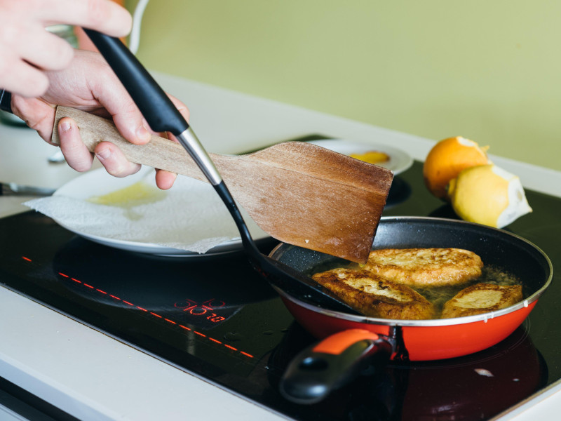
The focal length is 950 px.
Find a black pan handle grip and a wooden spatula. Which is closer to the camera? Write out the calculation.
Black pan handle grip: pixel (332, 364), depth ≈ 64.4 cm
Wooden spatula: pixel (274, 185), depth ≈ 84.6 cm
Comparison: 64.4 < 84.6
Answer: black pan handle grip
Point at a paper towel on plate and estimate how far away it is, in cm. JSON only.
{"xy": [142, 211], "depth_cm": 103.6}
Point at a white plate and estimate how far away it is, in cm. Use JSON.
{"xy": [192, 186], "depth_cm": 110.1}
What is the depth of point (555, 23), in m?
1.106
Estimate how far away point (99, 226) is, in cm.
97.9
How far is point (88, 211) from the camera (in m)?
0.999
